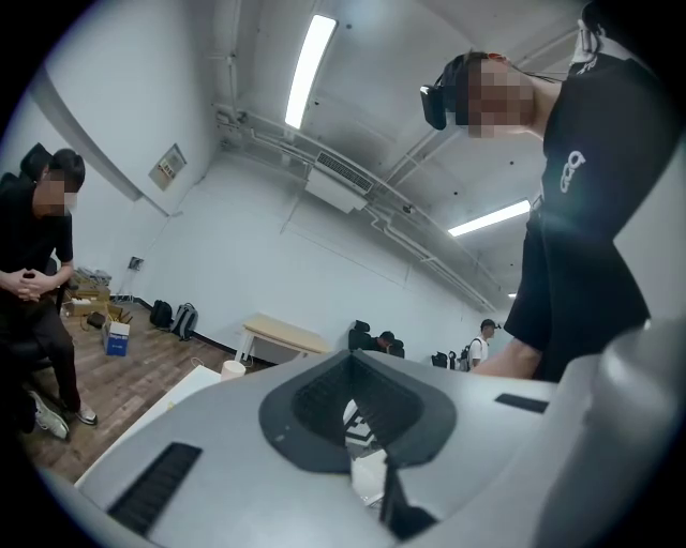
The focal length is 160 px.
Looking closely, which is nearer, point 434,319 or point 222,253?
point 222,253

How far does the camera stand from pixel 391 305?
3172 millimetres

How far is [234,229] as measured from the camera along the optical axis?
219.7 centimetres

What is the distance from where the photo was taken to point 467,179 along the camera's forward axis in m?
2.023

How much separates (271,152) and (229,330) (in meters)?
3.142

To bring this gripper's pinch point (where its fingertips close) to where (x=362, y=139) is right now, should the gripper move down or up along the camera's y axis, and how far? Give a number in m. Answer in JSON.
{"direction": "up", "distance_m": 2.004}

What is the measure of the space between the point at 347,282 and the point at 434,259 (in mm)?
1776

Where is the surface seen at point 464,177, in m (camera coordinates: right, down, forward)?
(1.886, -1.533, 2.012)

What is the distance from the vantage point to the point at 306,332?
7.334ft

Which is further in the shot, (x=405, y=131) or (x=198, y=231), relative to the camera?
(x=198, y=231)

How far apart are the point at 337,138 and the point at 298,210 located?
1.335 metres

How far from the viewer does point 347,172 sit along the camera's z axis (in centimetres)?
207.3

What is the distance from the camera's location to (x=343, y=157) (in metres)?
1.847

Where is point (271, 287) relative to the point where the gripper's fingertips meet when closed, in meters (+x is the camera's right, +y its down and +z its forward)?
(-1.153, 0.169, 2.241)

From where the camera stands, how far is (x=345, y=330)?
2.733 m

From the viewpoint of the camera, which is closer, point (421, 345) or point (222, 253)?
point (222, 253)

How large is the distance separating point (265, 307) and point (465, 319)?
211.39 inches

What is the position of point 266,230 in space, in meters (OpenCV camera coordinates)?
(-1.286, -0.684, 2.407)

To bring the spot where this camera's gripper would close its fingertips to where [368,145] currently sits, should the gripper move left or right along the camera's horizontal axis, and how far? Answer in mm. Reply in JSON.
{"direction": "right", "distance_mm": 317}

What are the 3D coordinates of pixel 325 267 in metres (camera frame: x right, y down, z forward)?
(-0.357, -0.102, 2.737)

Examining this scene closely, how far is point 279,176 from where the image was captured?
8.435ft

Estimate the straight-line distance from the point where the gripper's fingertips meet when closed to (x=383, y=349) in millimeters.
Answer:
2562

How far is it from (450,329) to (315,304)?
3744 mm

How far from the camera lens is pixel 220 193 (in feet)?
6.966

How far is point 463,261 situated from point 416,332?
2.389m

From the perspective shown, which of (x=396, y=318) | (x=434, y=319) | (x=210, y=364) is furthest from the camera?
(x=434, y=319)

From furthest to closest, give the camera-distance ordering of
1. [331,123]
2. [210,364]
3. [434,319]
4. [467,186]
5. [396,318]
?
1. [434,319]
2. [396,318]
3. [467,186]
4. [331,123]
5. [210,364]
